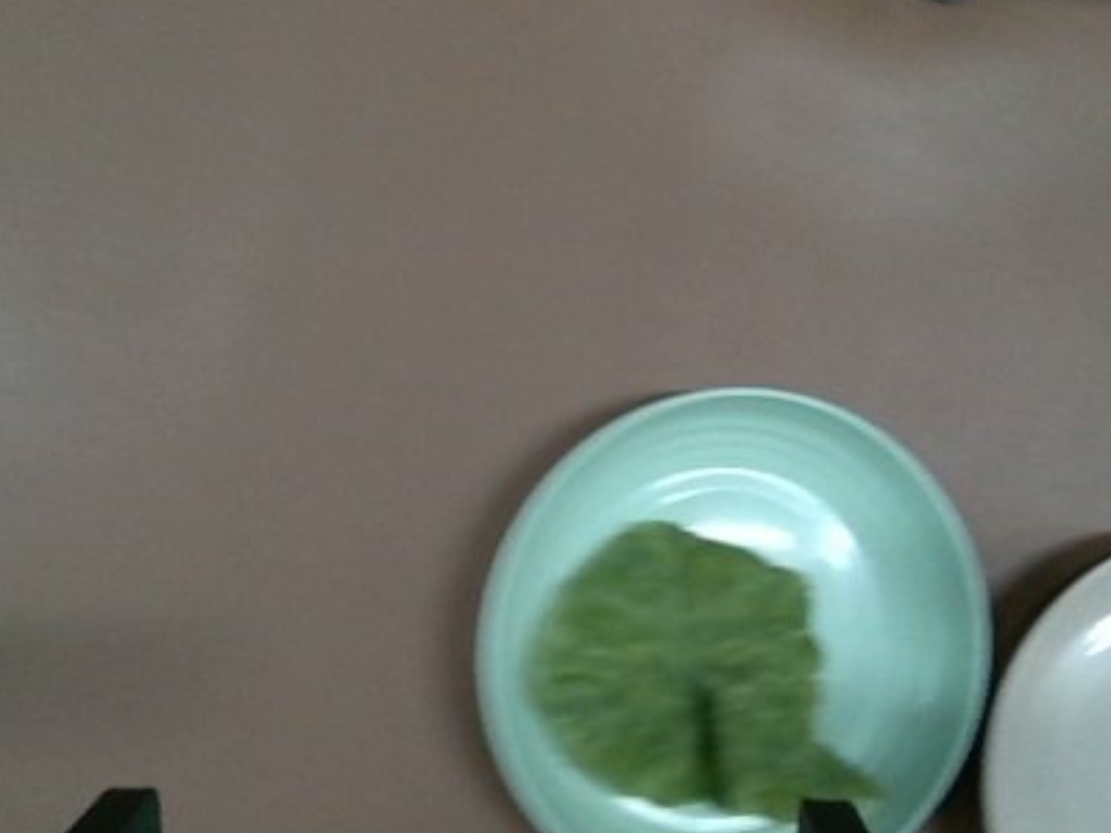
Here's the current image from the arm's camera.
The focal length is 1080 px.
Width across the green lettuce at 672,672, please. Answer in centimeters. Digits only.
=> 11.0
How far is the green lettuce at 672,672 from where the picture was taken? Answer in centimeters. Digits only.
=> 42.2
